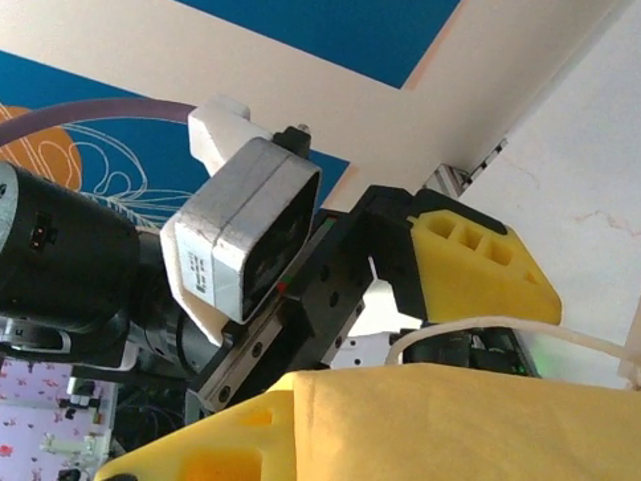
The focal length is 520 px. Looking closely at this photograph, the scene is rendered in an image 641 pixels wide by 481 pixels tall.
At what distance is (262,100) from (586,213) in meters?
0.377

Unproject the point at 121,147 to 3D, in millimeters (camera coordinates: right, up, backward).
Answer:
(-255, 119, -649)

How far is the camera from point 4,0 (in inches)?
19.74

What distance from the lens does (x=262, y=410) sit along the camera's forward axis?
0.271ft

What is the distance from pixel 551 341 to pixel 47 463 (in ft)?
12.874

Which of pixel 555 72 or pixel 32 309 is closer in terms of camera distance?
pixel 32 309

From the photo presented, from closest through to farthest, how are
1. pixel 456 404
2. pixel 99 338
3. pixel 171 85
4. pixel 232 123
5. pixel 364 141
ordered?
pixel 456 404, pixel 232 123, pixel 99 338, pixel 171 85, pixel 364 141

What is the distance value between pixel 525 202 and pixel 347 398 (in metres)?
0.580

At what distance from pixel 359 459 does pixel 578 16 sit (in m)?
0.679

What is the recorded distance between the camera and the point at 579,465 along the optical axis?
0.060 meters

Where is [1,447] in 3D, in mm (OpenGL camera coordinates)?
(-2189, -1423, -3453)

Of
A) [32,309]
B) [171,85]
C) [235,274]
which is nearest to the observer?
[235,274]

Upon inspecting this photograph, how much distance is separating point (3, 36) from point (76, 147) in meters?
0.153

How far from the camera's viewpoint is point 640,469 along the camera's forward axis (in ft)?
0.198

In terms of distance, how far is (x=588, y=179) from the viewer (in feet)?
1.754

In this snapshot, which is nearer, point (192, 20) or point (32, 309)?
point (32, 309)

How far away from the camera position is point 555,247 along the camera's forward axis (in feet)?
1.811

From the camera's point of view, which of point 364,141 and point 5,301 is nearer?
point 5,301

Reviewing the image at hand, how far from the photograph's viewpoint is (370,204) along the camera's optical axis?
0.722 feet

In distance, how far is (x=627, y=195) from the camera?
494 millimetres

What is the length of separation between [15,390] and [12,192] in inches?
160.46

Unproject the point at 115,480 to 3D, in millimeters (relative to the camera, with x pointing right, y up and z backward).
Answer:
(-25, -29, -61)

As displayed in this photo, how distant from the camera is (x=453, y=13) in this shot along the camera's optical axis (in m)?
0.581
